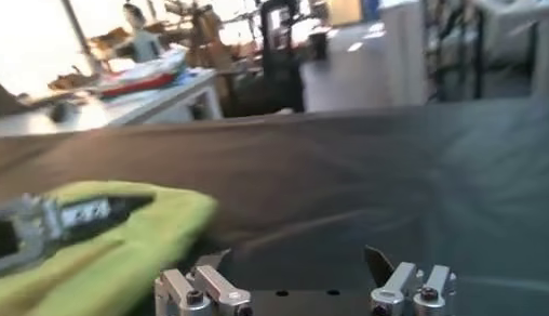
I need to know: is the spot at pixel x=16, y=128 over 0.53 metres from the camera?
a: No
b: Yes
b
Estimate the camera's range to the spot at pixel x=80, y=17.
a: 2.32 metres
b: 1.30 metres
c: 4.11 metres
c
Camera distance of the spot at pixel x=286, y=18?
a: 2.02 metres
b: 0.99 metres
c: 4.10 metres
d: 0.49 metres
a
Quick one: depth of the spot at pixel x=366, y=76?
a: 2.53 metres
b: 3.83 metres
b
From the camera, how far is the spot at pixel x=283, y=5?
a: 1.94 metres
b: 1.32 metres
a
